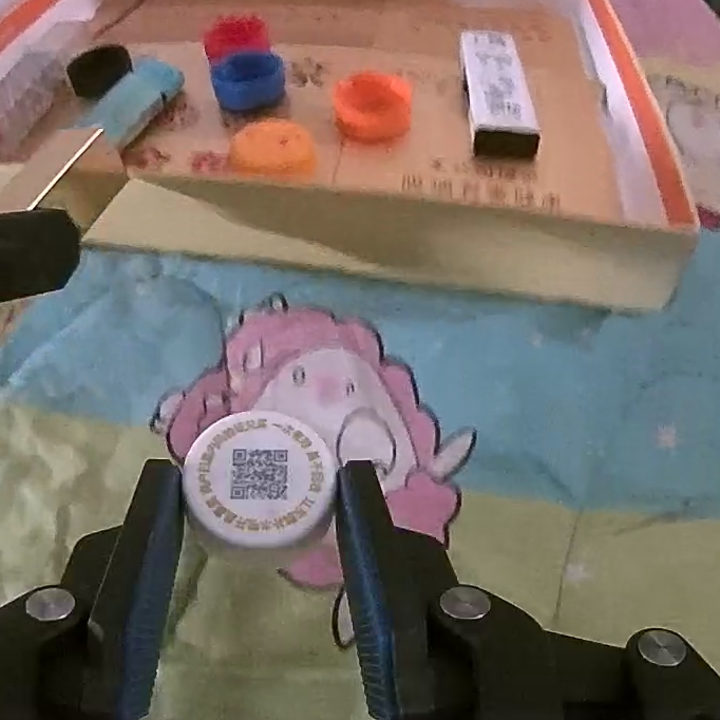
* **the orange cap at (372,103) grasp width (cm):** 2.9
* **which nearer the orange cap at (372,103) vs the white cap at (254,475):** white cap
